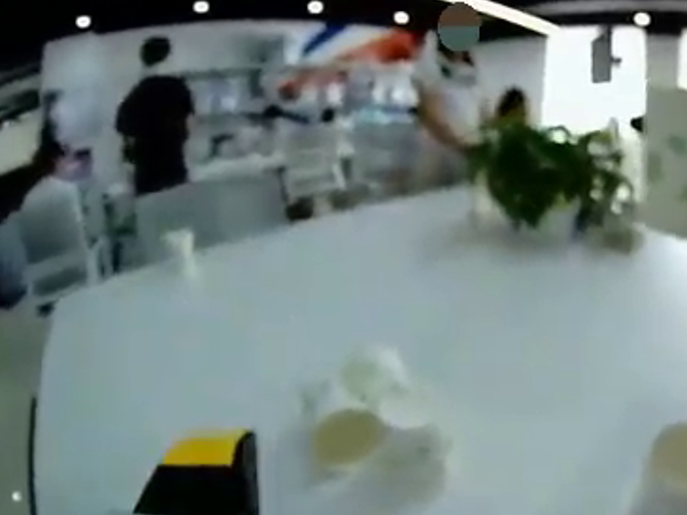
**Question:** Can you measure pixel 184,23 to pixel 472,225?
A) 2184 cm B) 1029 cm C) 485 cm
**Answer:** C) 485 cm

**Question:** How far into the scene is pixel 472,225, counting from the camera?
A) 100 cm B) 35 cm C) 59 cm
**Answer:** A) 100 cm

**Question:** What is the depth value of pixel 223,132?
A) 223 cm B) 2116 cm C) 472 cm D) 999 cm
**Answer:** C) 472 cm

**Question:** At what distance from the camera does pixel 608,287 appear?
A) 59 cm B) 34 cm
**Answer:** A) 59 cm

